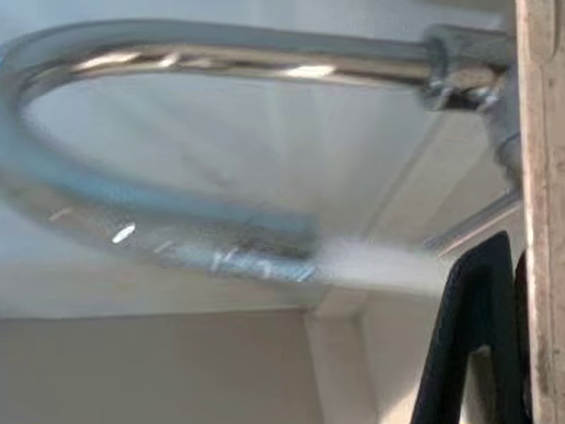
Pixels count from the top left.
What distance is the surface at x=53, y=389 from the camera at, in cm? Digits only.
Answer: 82.1
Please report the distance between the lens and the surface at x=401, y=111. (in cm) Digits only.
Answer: 63.3
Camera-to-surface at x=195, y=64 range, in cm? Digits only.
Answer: 41.3
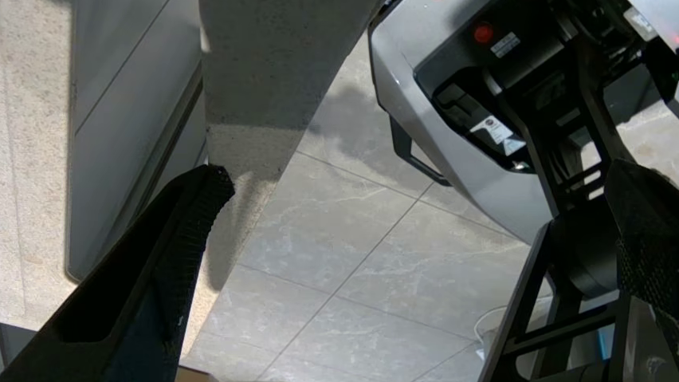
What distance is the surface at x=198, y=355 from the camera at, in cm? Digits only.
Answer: 226.7
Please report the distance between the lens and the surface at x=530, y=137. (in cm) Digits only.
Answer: 76.8
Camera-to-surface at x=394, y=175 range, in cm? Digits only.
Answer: 127.6
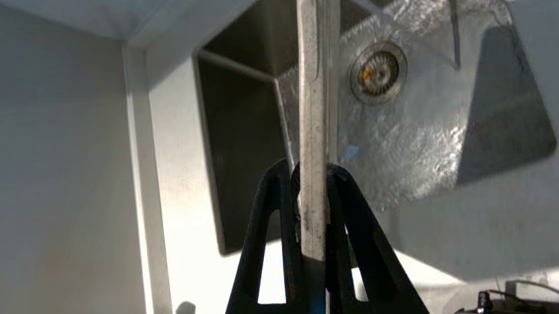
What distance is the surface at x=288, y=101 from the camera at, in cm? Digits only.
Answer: 95.6
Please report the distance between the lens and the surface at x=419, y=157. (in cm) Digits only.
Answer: 73.2
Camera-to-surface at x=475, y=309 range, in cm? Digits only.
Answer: 42.5
